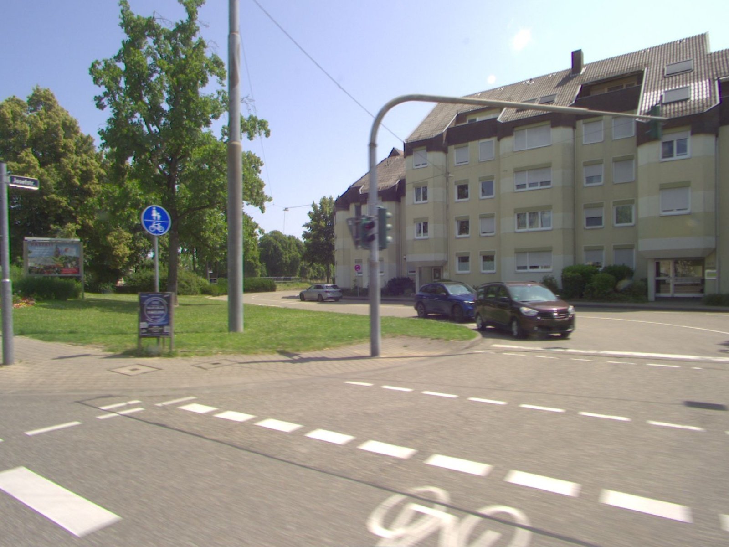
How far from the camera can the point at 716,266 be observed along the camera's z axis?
74.0 feet

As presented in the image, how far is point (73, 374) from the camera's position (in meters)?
7.67

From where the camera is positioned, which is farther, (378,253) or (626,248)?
(626,248)

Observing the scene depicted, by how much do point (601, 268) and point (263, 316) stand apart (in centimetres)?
2220

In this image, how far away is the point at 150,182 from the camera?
976 inches

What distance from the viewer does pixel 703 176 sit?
2193 cm

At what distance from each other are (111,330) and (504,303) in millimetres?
11481

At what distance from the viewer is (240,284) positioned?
12743mm

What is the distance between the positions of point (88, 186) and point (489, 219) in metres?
32.1

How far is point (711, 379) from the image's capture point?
23.5 ft

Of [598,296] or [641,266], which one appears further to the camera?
[641,266]

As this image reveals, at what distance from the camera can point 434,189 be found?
1372 inches

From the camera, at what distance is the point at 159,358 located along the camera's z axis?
9018 mm

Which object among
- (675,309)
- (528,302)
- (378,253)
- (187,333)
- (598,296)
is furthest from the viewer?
(598,296)

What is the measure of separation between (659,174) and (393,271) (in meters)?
22.5

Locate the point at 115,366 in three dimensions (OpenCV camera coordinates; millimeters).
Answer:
(-4582, 1652, 8399)

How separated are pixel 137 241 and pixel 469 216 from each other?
30717 millimetres

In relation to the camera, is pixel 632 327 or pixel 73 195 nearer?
pixel 632 327

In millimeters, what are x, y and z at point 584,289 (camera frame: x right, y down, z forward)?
(13632, 920, 27166)

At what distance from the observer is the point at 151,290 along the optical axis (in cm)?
4332

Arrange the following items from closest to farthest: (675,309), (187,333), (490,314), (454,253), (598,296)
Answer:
1. (187,333)
2. (490,314)
3. (675,309)
4. (598,296)
5. (454,253)

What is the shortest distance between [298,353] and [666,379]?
7025 mm

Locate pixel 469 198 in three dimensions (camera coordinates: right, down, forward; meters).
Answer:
(8.14, -5.57, 34.52)
